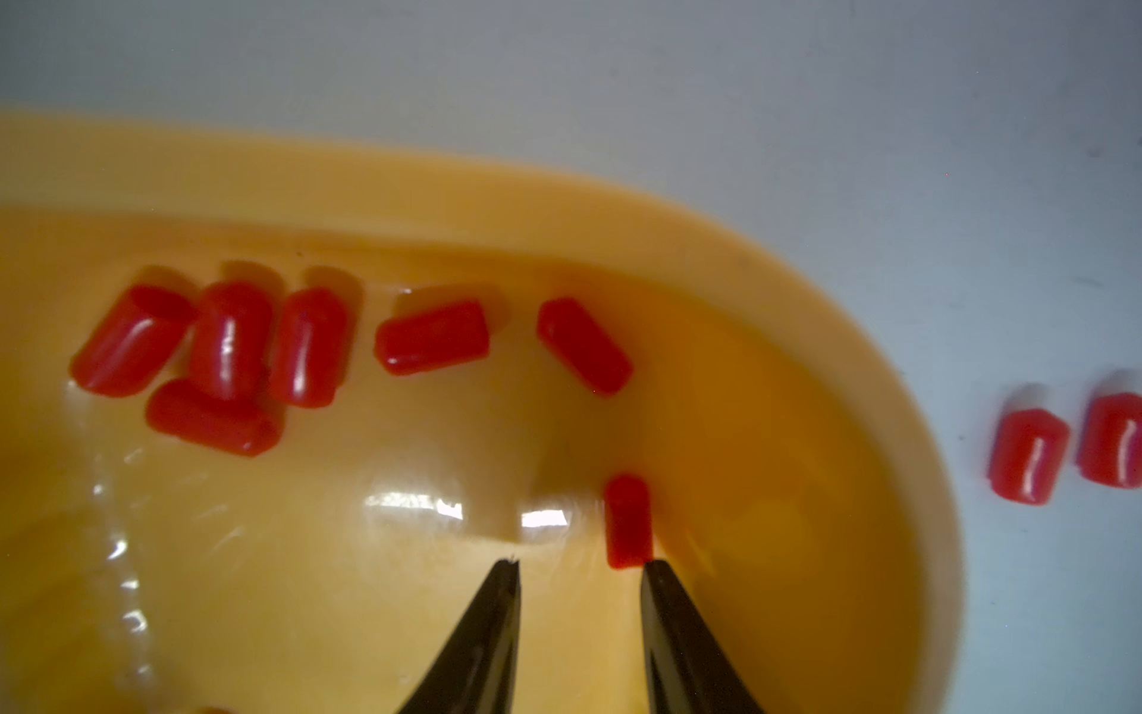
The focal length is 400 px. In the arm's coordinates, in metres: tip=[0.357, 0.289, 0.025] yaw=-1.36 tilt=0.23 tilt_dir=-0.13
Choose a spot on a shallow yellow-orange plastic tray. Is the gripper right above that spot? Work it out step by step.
Shallow yellow-orange plastic tray: at (267, 583)
Where the gripper would land: (569, 536)
Offset right in the picture ≈ -0.082 m
Offset up in the picture ≈ -0.009 m
Picture right, in the arm's axes = (cos(yaw), sin(yaw)) = (cos(-1.36), sin(-1.36)) = (0.209, -0.978)
Picture up, in the arm's axes = (-sin(yaw), cos(yaw)) = (0.978, 0.209)
Move = offset right × picture right + offset up × picture up = -0.082 × (0.209, -0.978) + (-0.009) × (0.978, 0.209) = (-0.026, 0.078) m
New position = tip + move = (0.357, 0.289) + (-0.026, 0.078) = (0.331, 0.367) m
Distance to move = √((-0.026)² + 0.078²) = 0.082 m
Lined up (within 0.02 m)? 0.082 ≥ 0.02, so no
